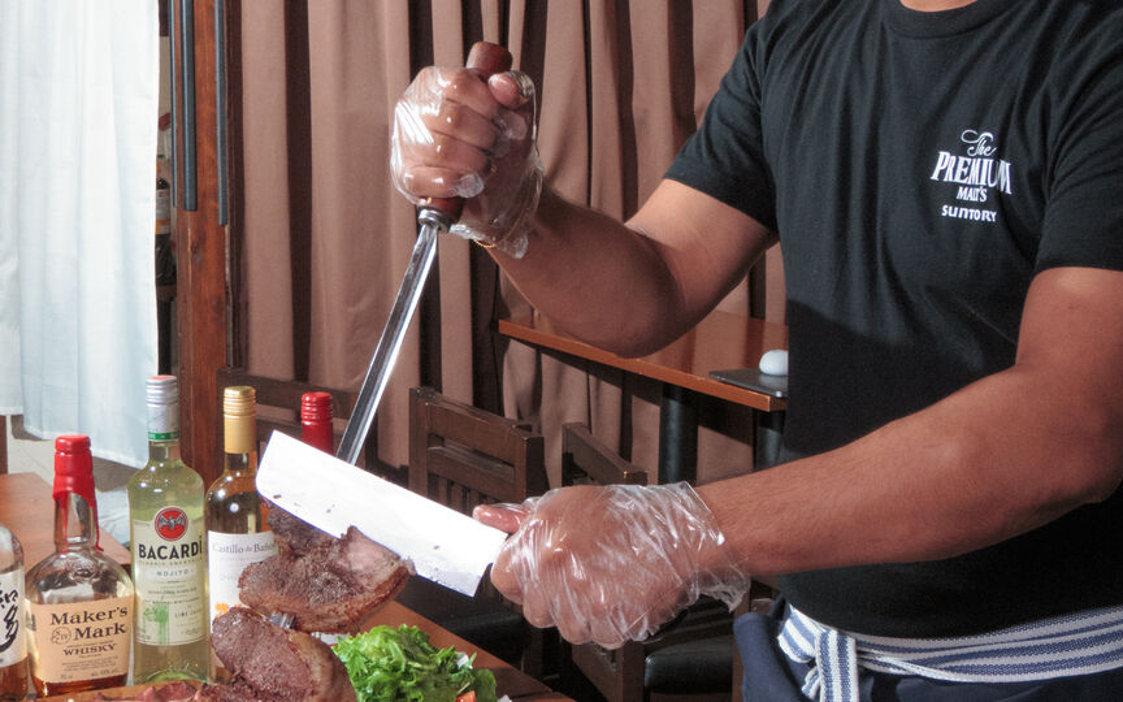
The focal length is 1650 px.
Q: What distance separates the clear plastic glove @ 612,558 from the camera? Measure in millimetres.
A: That's 1311 mm.
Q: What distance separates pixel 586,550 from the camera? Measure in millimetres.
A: That's 1304 mm.
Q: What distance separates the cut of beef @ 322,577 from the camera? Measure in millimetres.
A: That's 1483 mm.
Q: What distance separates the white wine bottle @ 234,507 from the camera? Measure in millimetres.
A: That's 1614 mm.
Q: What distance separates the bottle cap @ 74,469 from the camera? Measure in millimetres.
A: That's 1576 mm.
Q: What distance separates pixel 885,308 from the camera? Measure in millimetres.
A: That's 1593 mm.
